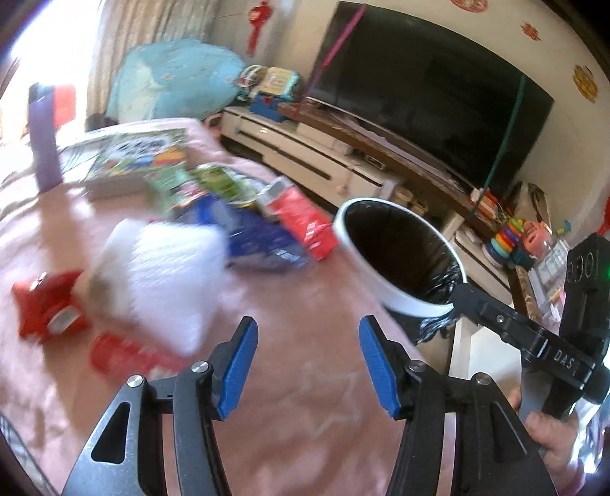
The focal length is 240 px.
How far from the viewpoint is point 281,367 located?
0.161 meters

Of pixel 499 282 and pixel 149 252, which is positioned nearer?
pixel 149 252

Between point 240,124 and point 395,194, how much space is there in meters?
0.949

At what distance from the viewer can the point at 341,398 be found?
159 mm

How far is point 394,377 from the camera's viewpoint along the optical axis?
0.070m

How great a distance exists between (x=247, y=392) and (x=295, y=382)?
0.121 feet

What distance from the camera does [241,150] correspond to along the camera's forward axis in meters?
1.326

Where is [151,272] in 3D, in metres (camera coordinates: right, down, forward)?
(-0.081, 0.008, 0.104)

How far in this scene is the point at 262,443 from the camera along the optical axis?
0.397 ft

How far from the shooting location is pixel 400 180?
0.942 metres

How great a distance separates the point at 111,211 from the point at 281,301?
0.226m

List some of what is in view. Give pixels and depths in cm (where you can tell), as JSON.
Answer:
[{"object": "TV", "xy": [431, 95], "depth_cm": 73.8}, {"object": "pink-covered table", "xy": [305, 382], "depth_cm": 16.0}, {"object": "blue bag", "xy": [259, 237], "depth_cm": 19.3}, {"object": "low white cabinet", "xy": [324, 164], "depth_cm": 104.0}, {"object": "picture book", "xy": [130, 157], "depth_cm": 22.7}, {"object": "purple bottle", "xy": [46, 145]}]

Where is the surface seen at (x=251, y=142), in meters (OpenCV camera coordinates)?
(-0.318, -0.650, 1.210)

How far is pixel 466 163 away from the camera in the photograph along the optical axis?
821 millimetres

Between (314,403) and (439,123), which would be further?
(439,123)

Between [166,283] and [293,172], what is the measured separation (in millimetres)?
1142

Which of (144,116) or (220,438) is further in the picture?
(144,116)

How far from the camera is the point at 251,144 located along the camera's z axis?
1.215 m
